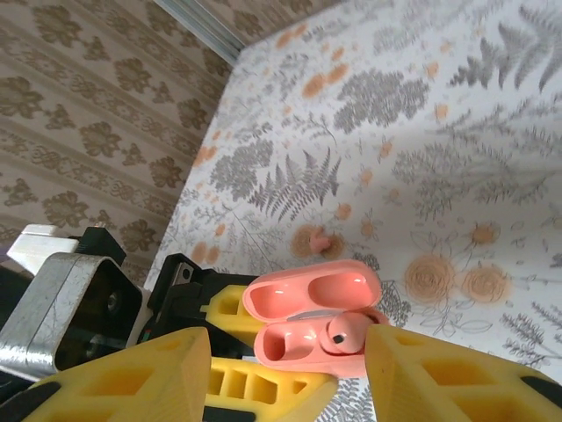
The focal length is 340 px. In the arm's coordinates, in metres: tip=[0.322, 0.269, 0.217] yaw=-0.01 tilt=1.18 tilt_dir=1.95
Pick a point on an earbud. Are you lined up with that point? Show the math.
Earbud: at (344, 336)
Where the gripper would land if lowered straight down: (503, 391)
Error right in the image ≈ -0.009 m
Error up in the image ≈ 0.010 m
Image right, in the arm's axes = (cos(yaw), sin(yaw)) = (cos(-0.01), sin(-0.01)) = (1.000, -0.010)
Image up, in the arm's axes = (-sin(yaw), cos(yaw)) = (0.010, 1.000)
Move = error right · image right + error up · image up = -0.009 · (1.000, -0.010) + 0.010 · (0.010, 1.000) = (-0.009, 0.010) m
Target = tip + move = (0.322, 0.269) + (-0.009, 0.010) = (0.313, 0.279) m
Length of the move = √((-0.009)² + 0.010²) = 0.013 m
Lined up (within 0.02 m)? 0.013 < 0.02, so yes
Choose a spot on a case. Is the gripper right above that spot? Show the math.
Case: at (297, 301)
Where the gripper would land if lowered straight down: (503, 391)
Error right in the image ≈ -0.028 m
Error up in the image ≈ 0.027 m
Image right, in the arm's axes = (cos(yaw), sin(yaw)) = (cos(-0.01), sin(-0.01)) = (1.000, -0.010)
Image up, in the arm's axes = (-sin(yaw), cos(yaw)) = (0.010, 1.000)
Move = error right · image right + error up · image up = -0.028 · (1.000, -0.010) + 0.027 · (0.010, 1.000) = (-0.028, 0.027) m
Target = tip + move = (0.322, 0.269) + (-0.028, 0.027) = (0.294, 0.296) m
Length of the move = √((-0.028)² + 0.027²) = 0.039 m
Lined up (within 0.02 m)? 0.039 ≥ 0.02, so no
